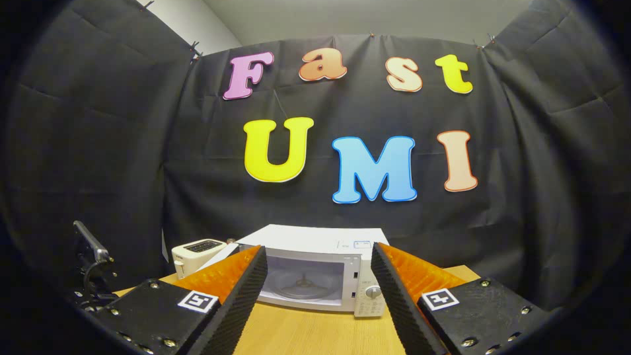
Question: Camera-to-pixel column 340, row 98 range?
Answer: Approximately 86.7 centimeters.

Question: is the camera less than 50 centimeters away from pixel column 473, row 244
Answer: No.

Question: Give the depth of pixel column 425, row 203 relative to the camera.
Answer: Depth: 76.2 centimeters.

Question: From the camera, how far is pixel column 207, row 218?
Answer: The camera is 88.0 centimeters from pixel column 207, row 218.

